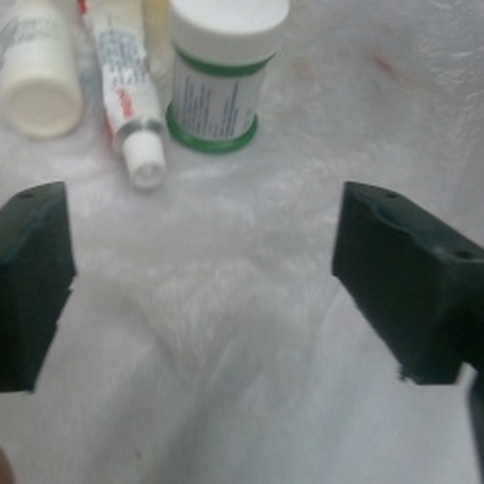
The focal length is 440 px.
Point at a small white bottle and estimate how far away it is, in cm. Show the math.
Location: (41, 83)
Opposite edges: (0, 75), (75, 62)
Apparent span = sqrt((75 - 0)^2 + (75 - 62)^2) = 76 px
True span: about 3.0 cm
Depth = focal length * true span / apparent span = 440 * 3.0 / 76 = 17.4 cm
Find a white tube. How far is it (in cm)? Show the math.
Location: (126, 95)
Opposite edges: (103, 97), (153, 87)
Apparent span = sqrt((153 - 103)^2 + (97 - 87)^2) = 51 px
True span: about 2.1 cm
Depth = focal length * true span / apparent span = 440 * 2.1 / 51 = 18.1 cm
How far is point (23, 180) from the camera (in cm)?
16.4
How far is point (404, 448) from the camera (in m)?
0.126
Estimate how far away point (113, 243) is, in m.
0.154
